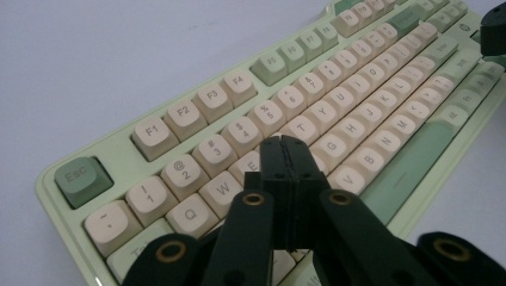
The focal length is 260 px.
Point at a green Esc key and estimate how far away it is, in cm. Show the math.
Pixel: (82, 180)
Edge pixels: (71, 161), (94, 197)
Apparent size = sqrt((94 - 71)^2 + (197 - 161)^2) = 43 px
Actual size ≈ 1.9 cm
Depth = focal length * actual size / apparent size = 260 * 1.9 / 43 = 11.5 cm
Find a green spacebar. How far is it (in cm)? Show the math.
Pixel: (386, 194)
Edge pixels: (395, 156), (421, 179)
Apparent size = sqrt((421 - 395)^2 + (179 - 156)^2) = 35 px
Actual size ≈ 1.8 cm
Depth = focal length * actual size / apparent size = 260 * 1.8 / 35 = 13.4 cm
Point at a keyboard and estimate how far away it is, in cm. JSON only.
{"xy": [378, 86], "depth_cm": 18.0}
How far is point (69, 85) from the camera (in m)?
0.192
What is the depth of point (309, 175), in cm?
7.5
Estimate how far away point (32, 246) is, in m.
0.133
